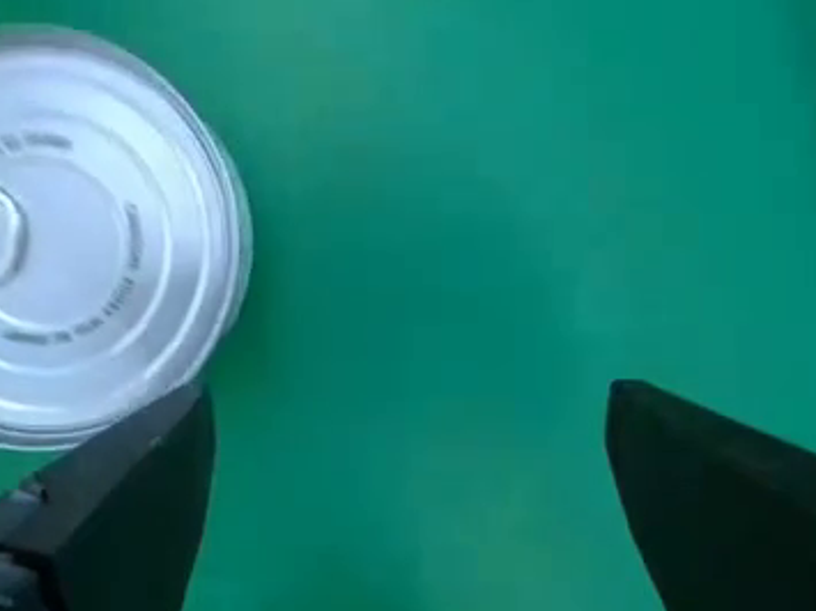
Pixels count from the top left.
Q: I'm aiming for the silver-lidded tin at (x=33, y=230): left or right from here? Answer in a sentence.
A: The silver-lidded tin at (x=33, y=230) is positioned to the gripper's left.
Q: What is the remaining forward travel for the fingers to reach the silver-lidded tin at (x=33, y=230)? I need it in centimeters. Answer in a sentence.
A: The forward distance from the fingertips along the approach axis to the silver-lidded tin at (x=33, y=230) is 5.7 centimeters.
